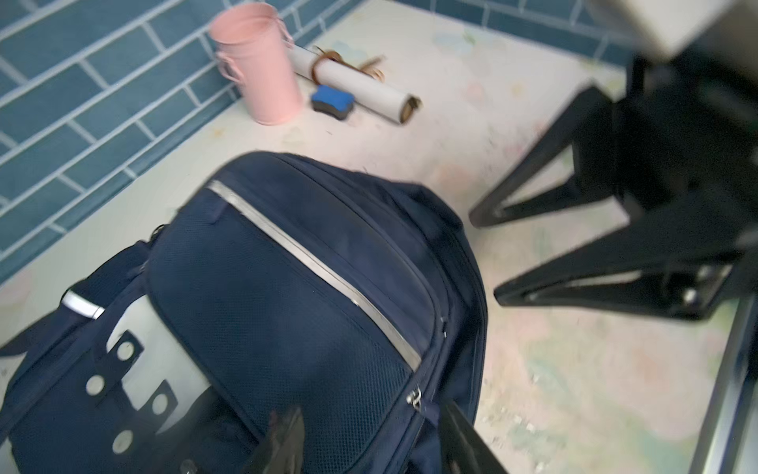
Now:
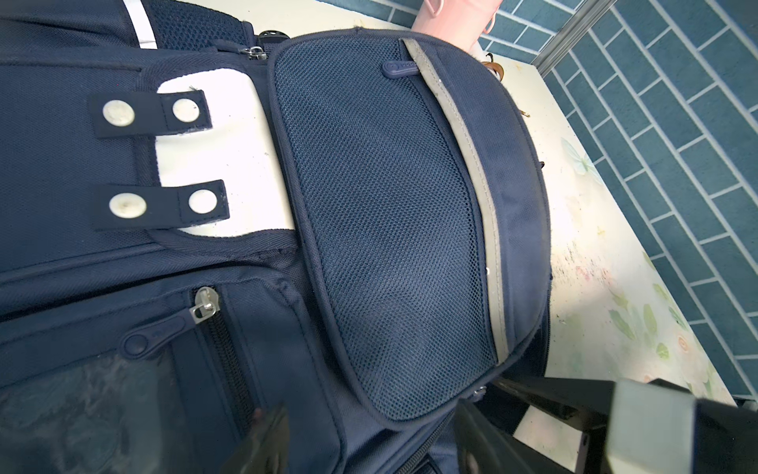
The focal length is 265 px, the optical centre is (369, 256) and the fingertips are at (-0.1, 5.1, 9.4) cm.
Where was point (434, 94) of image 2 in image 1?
[242, 212]
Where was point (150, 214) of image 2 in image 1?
[134, 434]
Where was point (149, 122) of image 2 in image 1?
[112, 376]
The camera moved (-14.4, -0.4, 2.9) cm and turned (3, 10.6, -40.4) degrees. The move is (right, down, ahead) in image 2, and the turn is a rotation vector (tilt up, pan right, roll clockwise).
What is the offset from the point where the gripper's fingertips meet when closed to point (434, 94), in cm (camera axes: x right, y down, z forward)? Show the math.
Match in image 1: (242, 212)
Lens distortion: small
Corrected for the turn = (242, 212) rotated by (-3, -10.6, 40.4) degrees = (244, 127)
Parallax in x = 244 - 434 = -190 px
Pixels from centre = 244 - 369 = -125 px
Depth = (focal length * move right - pixels from centre * move ahead) / parallax = (265 * (-14.4) - (-125) * 2.9) / (-190) = (-3816 - (-362.5)) / (-190) = -3453.5 / (-190) = 18.2 cm
Right of the camera: about 4.5 cm
Down from the camera: about -10.4 cm
From the fingertips = (right, down, depth) - fingertips = (4.5, -10.4, 18.2) - (-0.1, 5.1, 9.4) = (4.6, -15.5, 8.8) cm
Would closing now pinch that exact spot? no
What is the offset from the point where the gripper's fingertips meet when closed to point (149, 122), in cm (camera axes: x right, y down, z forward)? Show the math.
Match in image 1: (112, 376)
Lens distortion: small
Corrected for the turn = (112, 376) rotated by (-3, -10.6, 40.4) degrees = (-36, 155)
Parallax in x = -36 - 149 = -185 px
Pixels from centre = -36 - 369 = -405 px
Depth = (focal length * move right - pixels from centre * move ahead) / parallax = (265 * (-14.4) - (-405) * 2.9) / (-185) = (-3816 - (-1174.5)) / (-185) = -2641.5 / (-185) = 14.3 cm
Right of the camera: about -11.8 cm
Down from the camera: about -6.8 cm
From the fingertips = (right, down, depth) - fingertips = (-11.8, -6.8, 14.3) - (-0.1, 5.1, 9.4) = (-11.7, -11.9, 4.9) cm
Would closing now pinch that exact spot? no
